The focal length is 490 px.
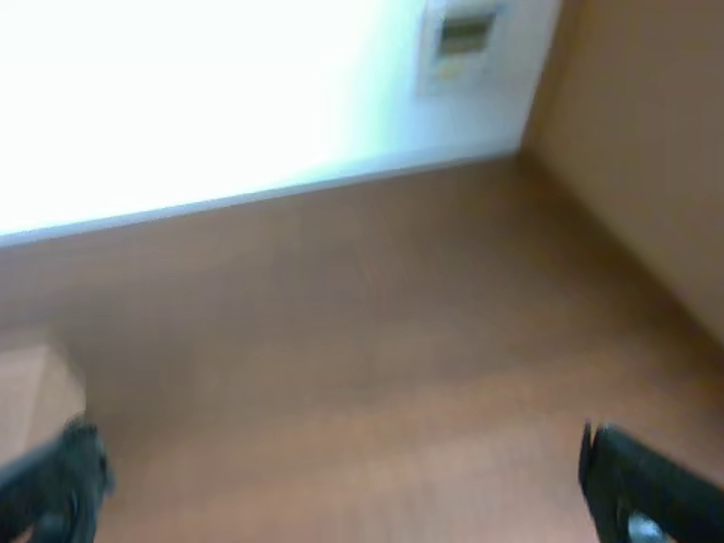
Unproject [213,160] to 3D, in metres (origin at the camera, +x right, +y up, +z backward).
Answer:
(-0.230, 0.172, -0.750)

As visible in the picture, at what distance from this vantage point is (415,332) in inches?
24.19

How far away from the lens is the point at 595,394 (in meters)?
0.554

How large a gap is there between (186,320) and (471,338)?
36.2 centimetres

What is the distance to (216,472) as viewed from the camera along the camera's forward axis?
48.6 cm

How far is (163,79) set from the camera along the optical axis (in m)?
0.644

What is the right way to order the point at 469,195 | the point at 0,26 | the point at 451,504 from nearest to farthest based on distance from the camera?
the point at 451,504 → the point at 0,26 → the point at 469,195

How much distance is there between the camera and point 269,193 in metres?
0.819

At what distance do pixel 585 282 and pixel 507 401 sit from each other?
233mm

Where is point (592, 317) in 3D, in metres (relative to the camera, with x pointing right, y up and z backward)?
(0.294, -0.059, -0.632)

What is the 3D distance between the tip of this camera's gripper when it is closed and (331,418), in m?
0.453

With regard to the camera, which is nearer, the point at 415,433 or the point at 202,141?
the point at 415,433

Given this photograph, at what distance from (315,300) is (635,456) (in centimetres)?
58.1

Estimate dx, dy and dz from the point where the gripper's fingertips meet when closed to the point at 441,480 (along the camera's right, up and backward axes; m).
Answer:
(0.081, -0.172, -0.390)

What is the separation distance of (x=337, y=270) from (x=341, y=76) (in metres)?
0.288

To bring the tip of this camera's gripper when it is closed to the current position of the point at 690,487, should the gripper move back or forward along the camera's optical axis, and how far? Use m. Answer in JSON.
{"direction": "back", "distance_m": 0.025}

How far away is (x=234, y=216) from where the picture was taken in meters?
0.777

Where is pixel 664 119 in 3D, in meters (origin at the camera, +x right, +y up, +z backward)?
(0.380, 0.191, -0.621)

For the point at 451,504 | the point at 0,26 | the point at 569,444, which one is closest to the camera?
the point at 451,504

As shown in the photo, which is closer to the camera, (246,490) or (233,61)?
(246,490)

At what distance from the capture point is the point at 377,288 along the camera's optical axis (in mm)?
667

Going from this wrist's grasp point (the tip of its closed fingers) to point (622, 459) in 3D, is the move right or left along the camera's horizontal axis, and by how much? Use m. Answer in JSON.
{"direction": "right", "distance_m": 0.047}

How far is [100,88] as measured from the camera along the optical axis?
62.8 cm

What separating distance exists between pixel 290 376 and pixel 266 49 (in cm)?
43.6

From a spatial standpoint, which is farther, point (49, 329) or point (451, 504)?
point (49, 329)

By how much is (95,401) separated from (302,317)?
0.256 meters

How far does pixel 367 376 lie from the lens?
569 mm
